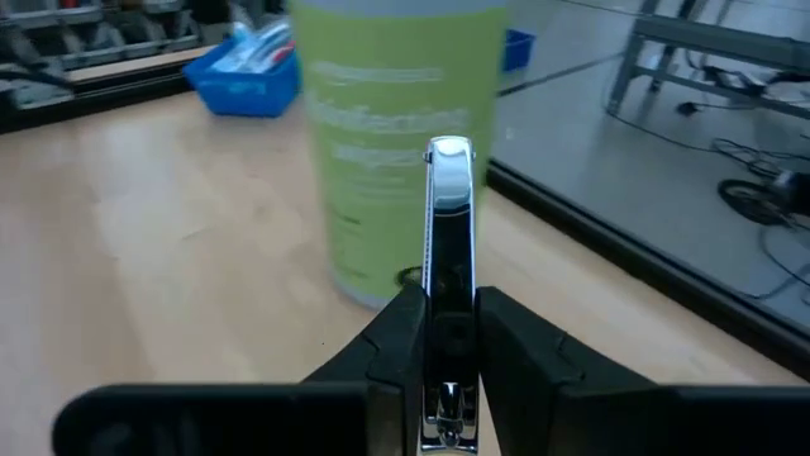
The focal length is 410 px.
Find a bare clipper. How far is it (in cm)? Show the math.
Position in the image: (448, 266)
Edges: (427, 294), (473, 294)
Size in the image = 473 - 427 = 46 px
Physical size ≈ 1.1 cm
Distance = focal length * physical size / size in the image = 410 * 1.1 / 46 = 9.8 cm
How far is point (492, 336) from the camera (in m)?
0.086
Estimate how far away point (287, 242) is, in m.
0.326
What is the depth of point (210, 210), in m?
0.357
